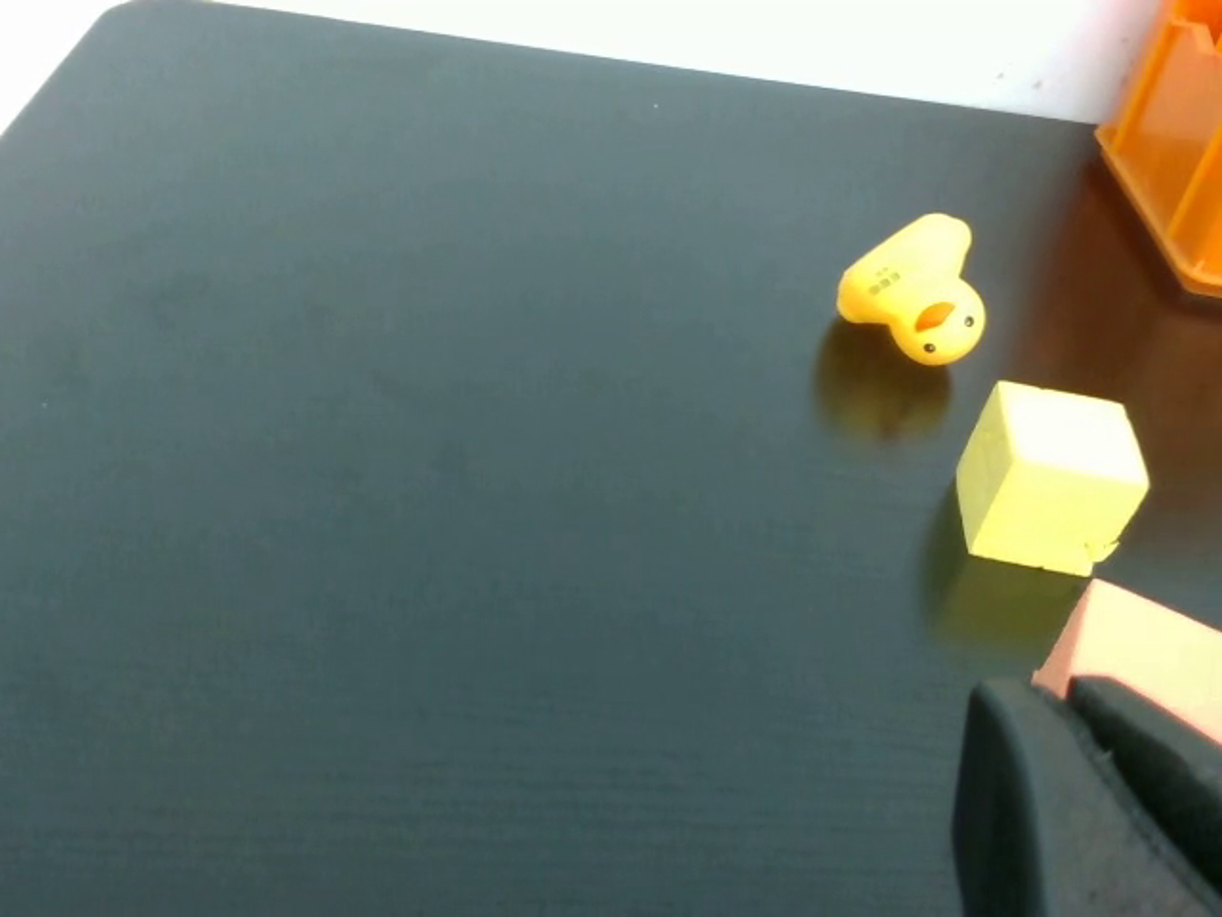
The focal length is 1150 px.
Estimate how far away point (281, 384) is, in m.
0.344
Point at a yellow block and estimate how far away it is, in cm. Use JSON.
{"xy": [1051, 482], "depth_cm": 31.1}
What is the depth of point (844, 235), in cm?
46.8
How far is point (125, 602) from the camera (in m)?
0.274
